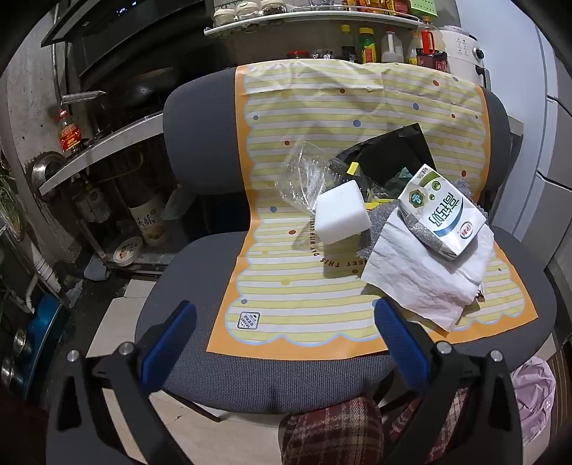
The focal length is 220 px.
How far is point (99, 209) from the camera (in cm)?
87.5
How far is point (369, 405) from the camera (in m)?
0.229
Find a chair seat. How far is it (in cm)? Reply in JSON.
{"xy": [250, 379], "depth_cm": 23.2}
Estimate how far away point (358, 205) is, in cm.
26.0
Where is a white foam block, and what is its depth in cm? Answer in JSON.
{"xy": [343, 211], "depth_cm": 26.6}
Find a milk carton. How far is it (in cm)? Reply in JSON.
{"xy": [443, 215], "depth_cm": 21.1}
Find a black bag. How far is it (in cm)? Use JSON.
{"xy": [393, 150], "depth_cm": 32.5}
